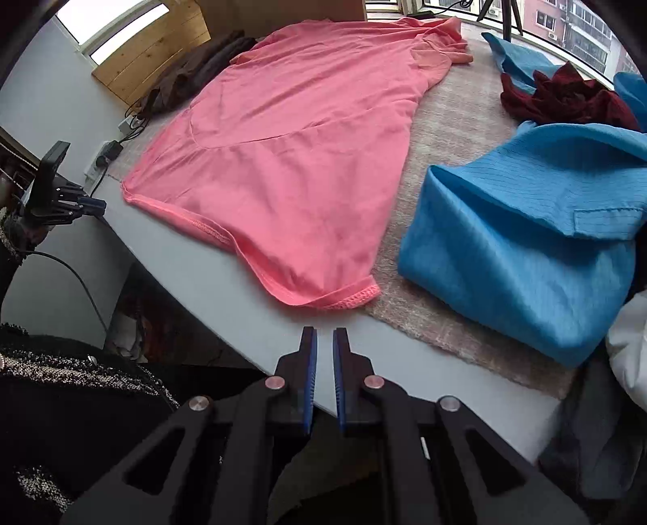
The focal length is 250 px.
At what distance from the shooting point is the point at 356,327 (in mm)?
160

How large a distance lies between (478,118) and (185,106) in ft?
1.691

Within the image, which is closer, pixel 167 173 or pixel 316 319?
pixel 316 319

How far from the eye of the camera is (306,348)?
102 millimetres

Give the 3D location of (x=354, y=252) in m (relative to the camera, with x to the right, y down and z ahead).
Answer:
(0.021, -0.011, 0.173)

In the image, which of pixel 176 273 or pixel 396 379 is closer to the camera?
pixel 396 379

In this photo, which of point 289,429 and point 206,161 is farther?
point 206,161

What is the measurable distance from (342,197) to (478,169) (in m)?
0.108

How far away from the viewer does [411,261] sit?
147mm

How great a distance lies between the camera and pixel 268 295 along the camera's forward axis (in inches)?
7.30

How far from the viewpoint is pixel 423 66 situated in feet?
0.744

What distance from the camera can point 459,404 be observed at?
62 millimetres

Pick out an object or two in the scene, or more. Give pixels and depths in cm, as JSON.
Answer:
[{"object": "blue garment", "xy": [526, 226], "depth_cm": 11.5}]

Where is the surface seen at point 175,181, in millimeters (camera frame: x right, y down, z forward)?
(-196, -113, 270)

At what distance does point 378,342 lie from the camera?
0.503 feet

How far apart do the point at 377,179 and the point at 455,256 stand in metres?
0.091

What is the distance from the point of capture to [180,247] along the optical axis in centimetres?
23.0

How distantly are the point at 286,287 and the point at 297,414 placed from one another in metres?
0.118
